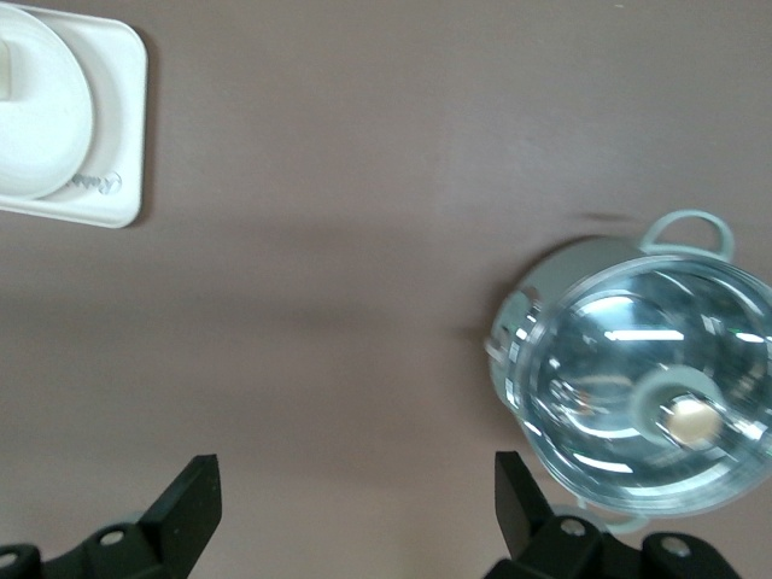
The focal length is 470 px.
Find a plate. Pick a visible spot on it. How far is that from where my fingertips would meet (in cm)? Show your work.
Where the fingertips would meet: pixel (358, 461), depth ≈ 16.4 cm
Plate: pixel (46, 111), depth ≈ 51.2 cm
Forward = object depth - fingertip depth = 51.2 - 16.4 = 34.8 cm
Right of the fingertips ≈ -36.9 cm
Down from the fingertips ≈ -25.9 cm
Straight-line distance = √(forward² + right² + down²) = √(34.8² + (-36.9)² + (-25.9)²) = 57.0 cm
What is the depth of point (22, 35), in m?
0.50
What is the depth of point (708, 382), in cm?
36.5
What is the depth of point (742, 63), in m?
0.46
